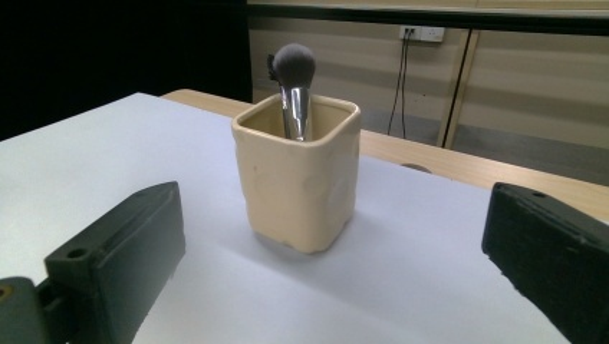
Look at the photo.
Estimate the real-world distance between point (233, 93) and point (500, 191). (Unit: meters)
Approx. 1.461 meters
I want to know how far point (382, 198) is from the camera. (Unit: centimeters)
Approx. 32.1 centimeters
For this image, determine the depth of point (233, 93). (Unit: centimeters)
Approx. 144.7 centimeters
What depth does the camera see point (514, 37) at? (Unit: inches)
Approx. 45.0 inches
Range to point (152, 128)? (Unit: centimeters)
Approx. 48.1 centimeters
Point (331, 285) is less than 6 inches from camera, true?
No
